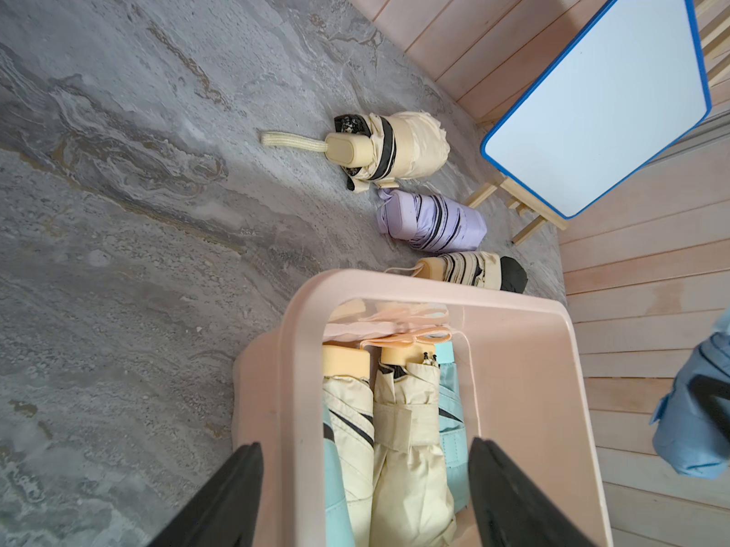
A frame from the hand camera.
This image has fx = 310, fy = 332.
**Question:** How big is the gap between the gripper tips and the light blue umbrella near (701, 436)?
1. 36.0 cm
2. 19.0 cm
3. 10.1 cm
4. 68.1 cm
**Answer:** 1.

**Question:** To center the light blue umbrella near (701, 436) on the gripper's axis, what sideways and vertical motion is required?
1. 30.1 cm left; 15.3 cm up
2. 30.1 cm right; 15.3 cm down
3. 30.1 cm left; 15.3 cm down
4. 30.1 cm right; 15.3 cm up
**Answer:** 2.

